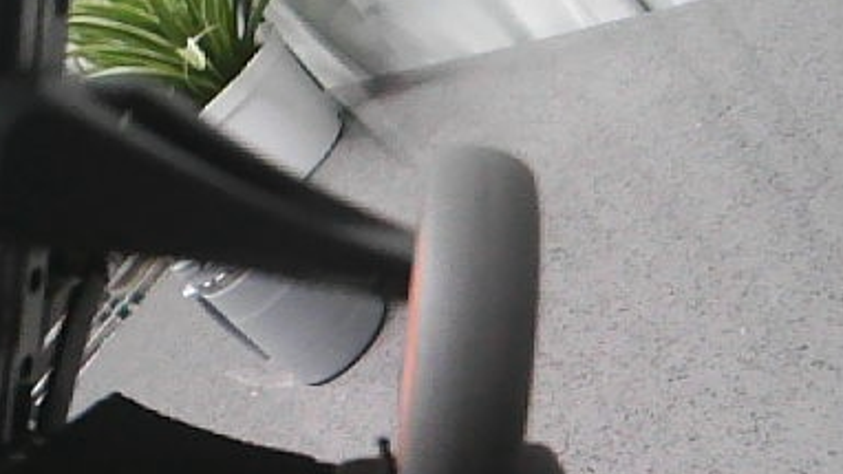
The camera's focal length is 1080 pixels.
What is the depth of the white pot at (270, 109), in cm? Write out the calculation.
Real size ~ 12.3 cm
Edge pixels: (238, 76), (326, 153)
Size in the image = sqrt((326 - 238)**2 + (153 - 76)**2) = 117 px
Distance from the camera = focal length * real size / size in the image = 1080 * 12.3 / 117 = 113.5 cm
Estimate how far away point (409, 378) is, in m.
0.09
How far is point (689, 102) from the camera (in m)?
0.72
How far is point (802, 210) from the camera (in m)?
0.56
